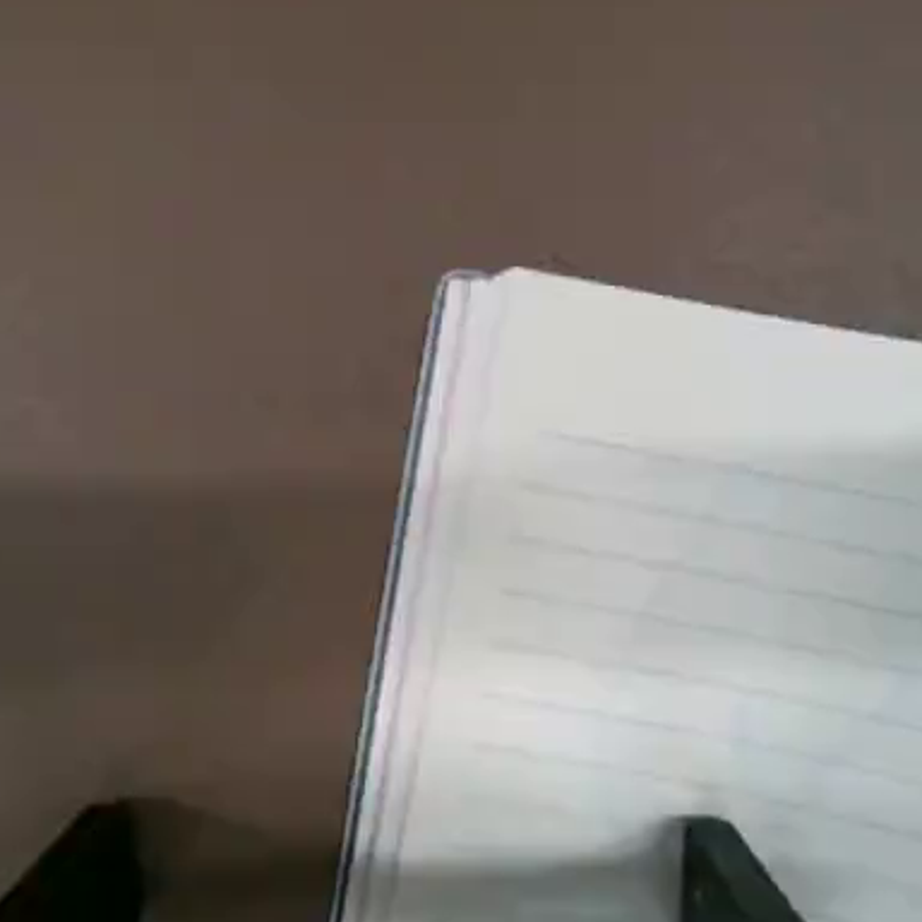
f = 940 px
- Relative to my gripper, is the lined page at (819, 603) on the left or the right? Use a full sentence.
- To grasp the lined page at (819, 603), the jaws have to slide right.
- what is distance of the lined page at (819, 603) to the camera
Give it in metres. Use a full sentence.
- Looking through the camera, the lined page at (819, 603) is about 0.135 m away.
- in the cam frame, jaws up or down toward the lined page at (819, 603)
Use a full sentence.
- For the fingers to point right at the lined page at (819, 603), the wrist-cam view says move up.
